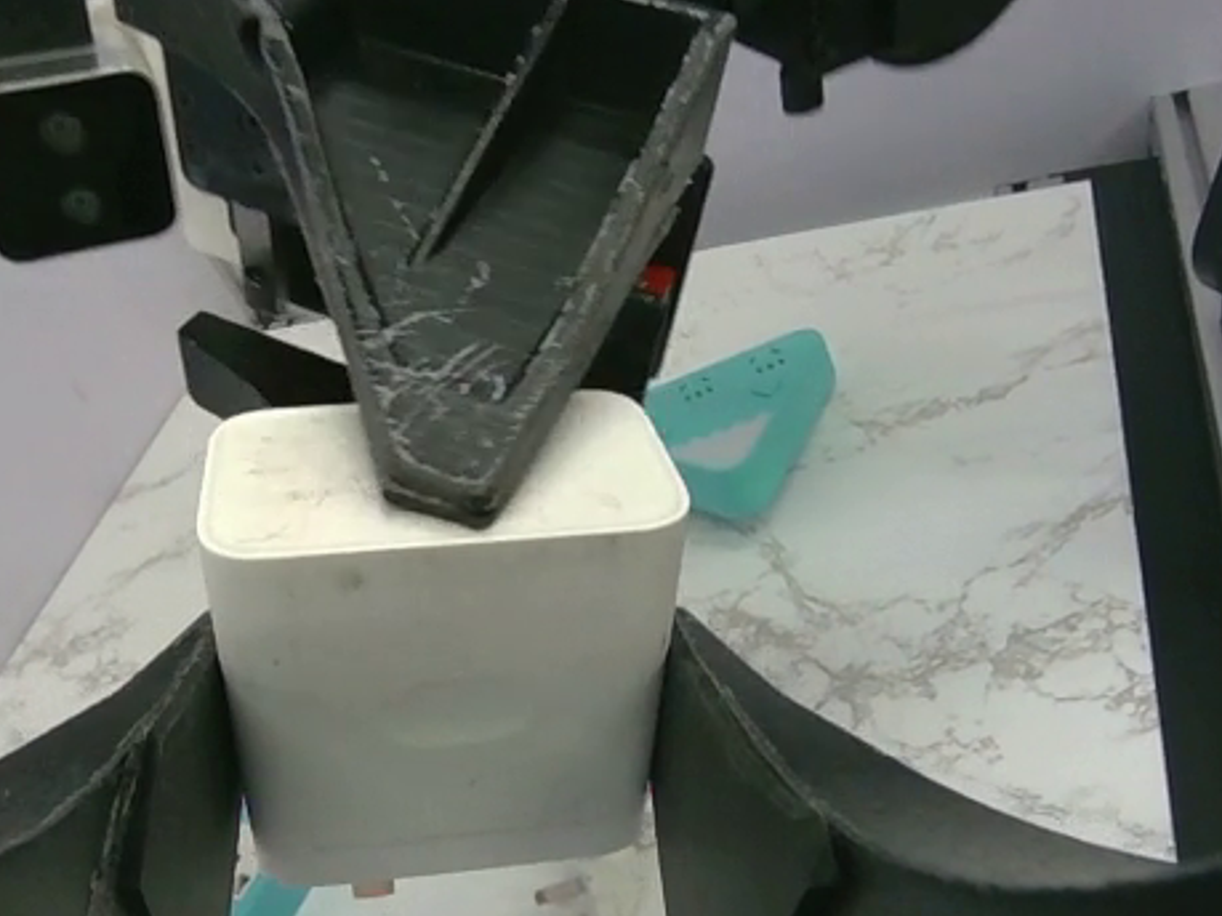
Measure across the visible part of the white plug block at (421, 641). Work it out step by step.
True size ~ 5.2 cm
Edges: (218, 653), (670, 627)
Size in the image = sqrt((670 - 218)**2 + (653 - 627)**2) = 453 px
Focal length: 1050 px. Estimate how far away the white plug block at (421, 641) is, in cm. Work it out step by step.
Distance from the camera = focal length * true size / size in the image = 1050 * 5.2 / 453 = 12.1 cm
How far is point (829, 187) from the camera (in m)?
0.757
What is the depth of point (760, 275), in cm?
69.8
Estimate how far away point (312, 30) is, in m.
0.152
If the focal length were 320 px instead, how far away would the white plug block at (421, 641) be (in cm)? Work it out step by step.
Distance from the camera = focal length * true size / size in the image = 320 * 5.2 / 453 = 3.7 cm
